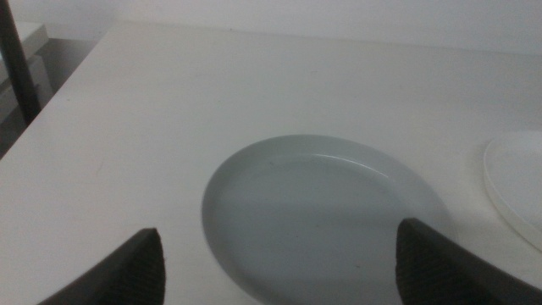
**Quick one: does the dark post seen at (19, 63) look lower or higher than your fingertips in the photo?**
Higher

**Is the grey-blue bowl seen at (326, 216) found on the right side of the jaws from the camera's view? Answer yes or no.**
Yes

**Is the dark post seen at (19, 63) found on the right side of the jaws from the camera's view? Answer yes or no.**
No

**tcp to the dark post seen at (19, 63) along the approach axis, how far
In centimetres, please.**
Approx. 28.6 cm

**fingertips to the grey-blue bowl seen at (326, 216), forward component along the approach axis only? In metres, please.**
Approx. 0.157 m

